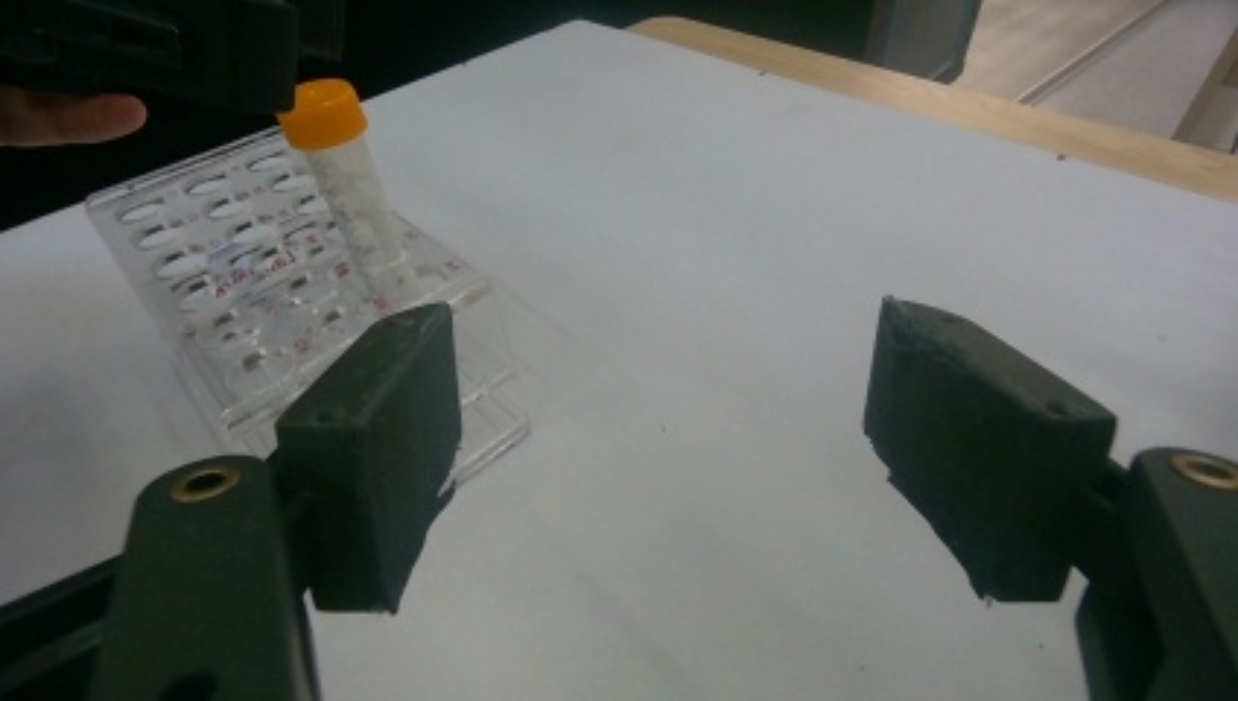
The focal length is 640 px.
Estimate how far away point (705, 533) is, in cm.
20.1
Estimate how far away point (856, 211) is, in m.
0.32
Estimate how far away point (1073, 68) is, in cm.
204.2
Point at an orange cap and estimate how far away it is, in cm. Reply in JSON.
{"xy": [325, 124], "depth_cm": 16.3}
